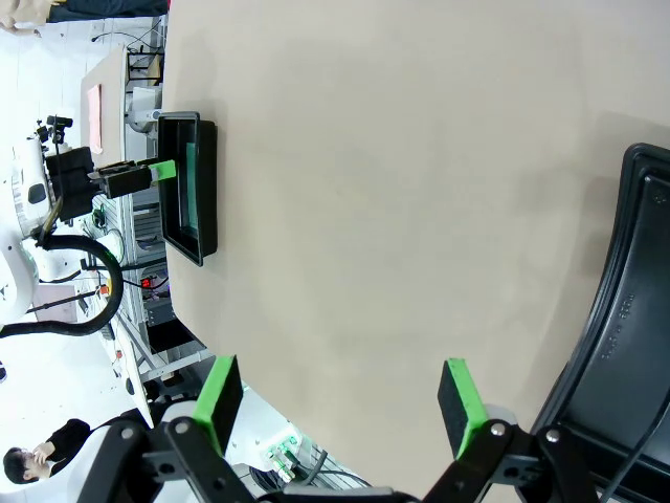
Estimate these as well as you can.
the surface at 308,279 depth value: 35.5 cm
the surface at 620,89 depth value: 14.4 cm
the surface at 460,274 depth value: 24.5 cm
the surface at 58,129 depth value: 34.0 cm
